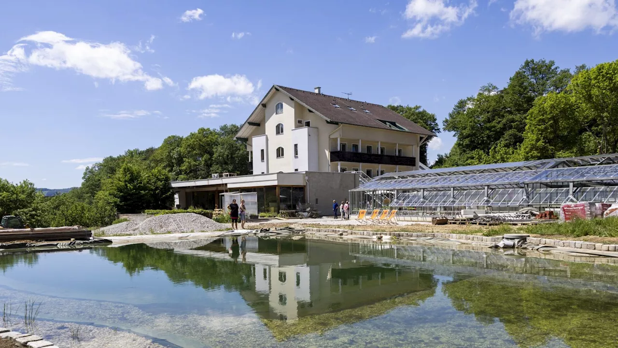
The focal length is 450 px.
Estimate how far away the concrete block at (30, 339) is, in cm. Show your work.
Endpoints: (15, 342), (41, 337)
True size: about 31.0 cm
Size in pixels = sqrt((41 - 15)^2 + (342 - 337)^2) = 26 px
Distance = focal length * true size / size in pixels = 450 * 31.0 / 26 = 536.5 cm
